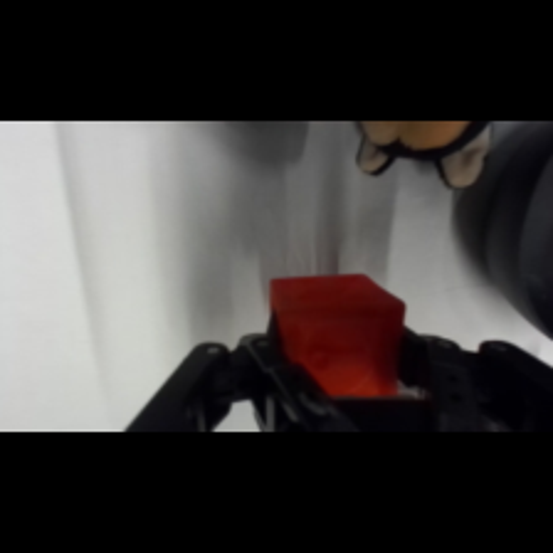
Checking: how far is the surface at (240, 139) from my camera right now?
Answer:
about 19.6 centimetres
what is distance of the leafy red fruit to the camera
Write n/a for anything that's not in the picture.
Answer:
n/a
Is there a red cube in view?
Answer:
yes
